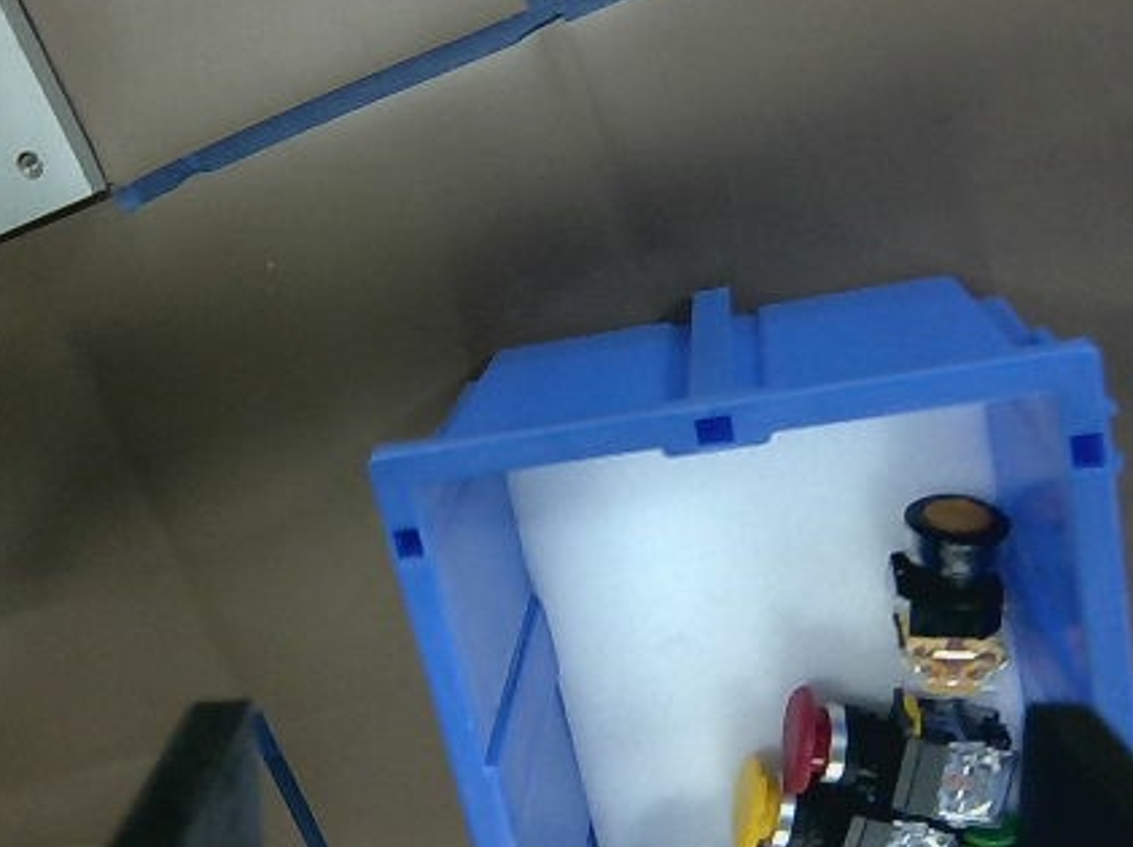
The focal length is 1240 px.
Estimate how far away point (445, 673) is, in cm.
36.7
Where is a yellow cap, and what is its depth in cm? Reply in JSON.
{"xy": [754, 789], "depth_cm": 48.2}
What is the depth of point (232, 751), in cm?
13.1
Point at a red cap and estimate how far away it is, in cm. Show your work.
Location: (808, 732)
Edges: (807, 687), (807, 786)
Apparent span = 786 − 687 = 99 px
True span ≈ 3.6 cm
Depth = focal length × true span / apparent span = 1240 × 3.6 / 99 = 45.1 cm
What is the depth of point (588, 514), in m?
0.485
